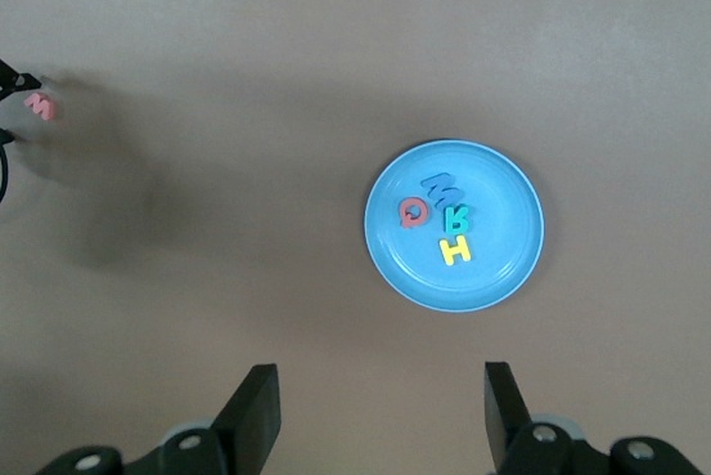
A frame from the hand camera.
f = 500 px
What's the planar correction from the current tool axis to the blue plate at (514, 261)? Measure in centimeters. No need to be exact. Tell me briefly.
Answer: Shift 13 centimeters right and 6 centimeters down.
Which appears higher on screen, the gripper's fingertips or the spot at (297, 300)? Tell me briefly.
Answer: In the camera image, the spot at (297, 300) appears higher than the gripper's fingertips.
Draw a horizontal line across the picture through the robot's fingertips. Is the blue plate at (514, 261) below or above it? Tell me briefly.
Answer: In the picture, the blue plate at (514, 261) is above the robot's fingertips.
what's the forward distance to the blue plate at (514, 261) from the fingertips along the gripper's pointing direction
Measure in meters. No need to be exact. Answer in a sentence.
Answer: The forward distance from the fingertips along the gripper's pointing direction to the blue plate at (514, 261) is 0.39 meters.
